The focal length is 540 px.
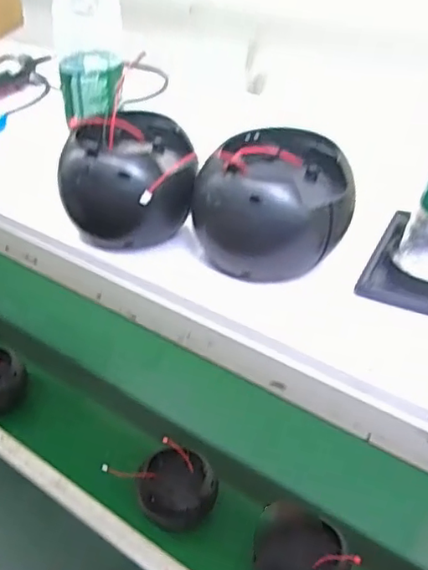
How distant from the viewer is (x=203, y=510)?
79.6 cm

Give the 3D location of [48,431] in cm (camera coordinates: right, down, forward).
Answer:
(-33.9, 29.9, 104.6)

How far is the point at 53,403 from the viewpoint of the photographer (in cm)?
105.3

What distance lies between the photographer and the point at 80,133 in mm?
545

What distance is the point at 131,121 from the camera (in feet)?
1.859

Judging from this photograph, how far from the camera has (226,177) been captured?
1.589 feet

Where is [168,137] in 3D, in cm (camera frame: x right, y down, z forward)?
(-4.8, -12.2, 55.1)

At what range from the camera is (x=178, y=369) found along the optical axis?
1.238 metres

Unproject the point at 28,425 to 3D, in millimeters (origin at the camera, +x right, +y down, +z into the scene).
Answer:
(-373, 282, 1025)

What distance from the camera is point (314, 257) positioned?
489mm

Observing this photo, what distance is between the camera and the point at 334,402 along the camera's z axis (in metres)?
0.450

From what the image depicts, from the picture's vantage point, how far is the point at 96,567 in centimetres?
70.0
